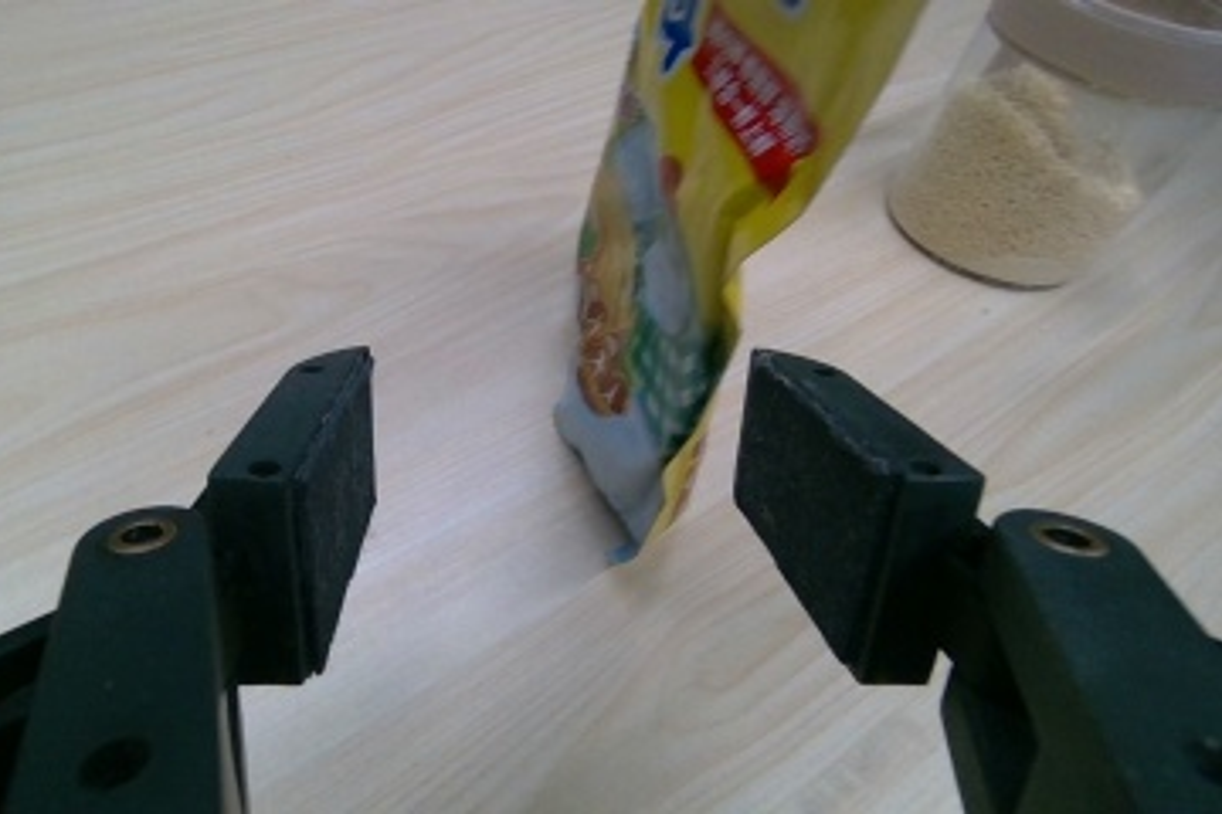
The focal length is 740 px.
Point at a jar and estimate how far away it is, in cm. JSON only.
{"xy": [1087, 93], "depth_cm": 22.5}
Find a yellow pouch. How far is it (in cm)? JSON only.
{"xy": [755, 76], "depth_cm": 11.2}
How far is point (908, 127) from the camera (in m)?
0.350
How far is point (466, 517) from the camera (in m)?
0.196
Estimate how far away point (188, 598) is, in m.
0.064
